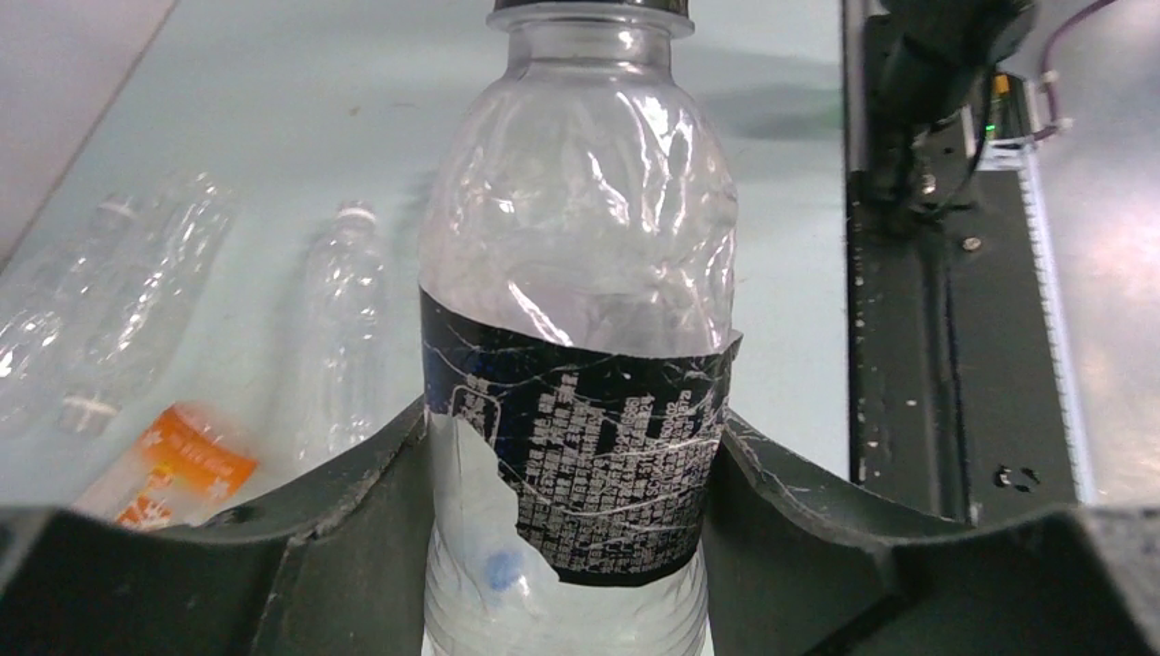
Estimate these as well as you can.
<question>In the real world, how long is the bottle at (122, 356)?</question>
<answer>21.9 cm.</answer>
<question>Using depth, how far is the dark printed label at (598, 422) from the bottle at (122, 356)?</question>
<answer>46.9 cm.</answer>
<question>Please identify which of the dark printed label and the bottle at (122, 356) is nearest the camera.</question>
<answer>The dark printed label.</answer>
